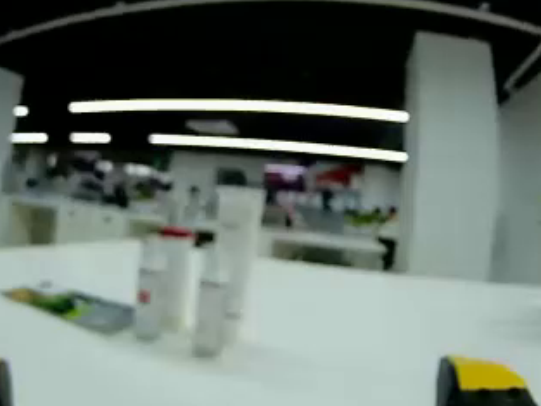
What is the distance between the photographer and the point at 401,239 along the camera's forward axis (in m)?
2.955

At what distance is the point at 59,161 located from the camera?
475.3 cm

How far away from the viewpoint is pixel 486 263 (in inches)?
99.28

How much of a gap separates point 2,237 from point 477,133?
4.417m

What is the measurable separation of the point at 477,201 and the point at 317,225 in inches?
72.62

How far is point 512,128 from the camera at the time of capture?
342.8cm

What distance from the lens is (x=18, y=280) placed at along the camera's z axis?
501 mm

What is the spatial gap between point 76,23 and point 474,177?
160.45 inches

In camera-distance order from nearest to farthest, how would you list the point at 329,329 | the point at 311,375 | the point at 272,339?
the point at 311,375 < the point at 272,339 < the point at 329,329

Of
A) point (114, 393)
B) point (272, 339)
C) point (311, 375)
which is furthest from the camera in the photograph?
point (272, 339)

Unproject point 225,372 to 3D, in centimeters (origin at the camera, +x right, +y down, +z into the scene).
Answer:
(-4.1, 16.8, 33.5)

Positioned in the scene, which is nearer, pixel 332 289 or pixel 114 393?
pixel 114 393

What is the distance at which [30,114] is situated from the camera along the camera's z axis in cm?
456.4

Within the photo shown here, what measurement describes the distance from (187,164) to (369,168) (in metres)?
2.654

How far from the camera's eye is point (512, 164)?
11.130ft

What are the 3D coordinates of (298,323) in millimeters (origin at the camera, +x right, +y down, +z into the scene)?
(44, 182, 535)

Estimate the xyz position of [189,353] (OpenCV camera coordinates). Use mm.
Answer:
(-86, 165, 371)

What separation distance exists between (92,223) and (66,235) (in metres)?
0.311

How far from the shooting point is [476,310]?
2.280 feet

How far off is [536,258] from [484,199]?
881 mm

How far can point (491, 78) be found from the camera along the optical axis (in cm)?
259.1

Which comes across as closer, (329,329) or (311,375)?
(311,375)

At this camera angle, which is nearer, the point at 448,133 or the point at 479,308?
the point at 479,308
